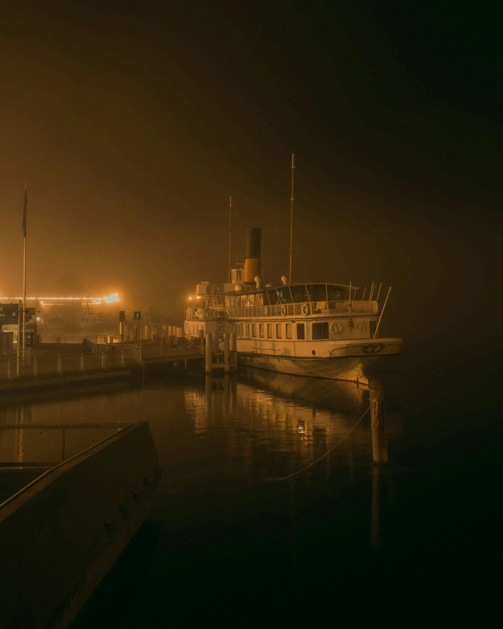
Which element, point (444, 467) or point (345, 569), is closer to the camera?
point (345, 569)

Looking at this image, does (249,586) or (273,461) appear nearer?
(249,586)

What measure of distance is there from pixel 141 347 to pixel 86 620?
31.3 meters

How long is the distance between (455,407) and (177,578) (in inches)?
935

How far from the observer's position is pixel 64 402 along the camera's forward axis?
24625mm

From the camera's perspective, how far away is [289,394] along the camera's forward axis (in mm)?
30234

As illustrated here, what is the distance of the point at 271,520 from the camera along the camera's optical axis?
10711 mm

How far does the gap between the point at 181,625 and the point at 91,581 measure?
200 cm

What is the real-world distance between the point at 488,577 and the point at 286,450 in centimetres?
881

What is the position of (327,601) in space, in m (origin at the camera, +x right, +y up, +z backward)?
(1.25, -4.73, -7.90)

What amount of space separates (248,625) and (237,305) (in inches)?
1531

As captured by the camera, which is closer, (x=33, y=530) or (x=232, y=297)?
(x=33, y=530)

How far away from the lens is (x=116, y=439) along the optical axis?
8.01 m

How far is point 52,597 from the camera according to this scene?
4801 mm

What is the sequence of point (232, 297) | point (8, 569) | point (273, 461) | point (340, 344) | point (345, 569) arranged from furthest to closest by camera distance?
point (232, 297)
point (340, 344)
point (273, 461)
point (345, 569)
point (8, 569)

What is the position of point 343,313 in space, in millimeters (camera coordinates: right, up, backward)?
(6272, 90, -32719)

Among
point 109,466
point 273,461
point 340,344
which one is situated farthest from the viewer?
point 340,344

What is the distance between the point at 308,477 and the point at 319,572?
16.6 ft

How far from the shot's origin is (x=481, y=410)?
2702 centimetres

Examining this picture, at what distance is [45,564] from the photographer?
4.84 meters

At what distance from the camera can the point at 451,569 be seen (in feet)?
29.0

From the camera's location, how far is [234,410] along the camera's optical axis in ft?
81.1

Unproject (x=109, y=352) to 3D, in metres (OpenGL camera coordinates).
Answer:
(-10.12, -2.68, -34.00)
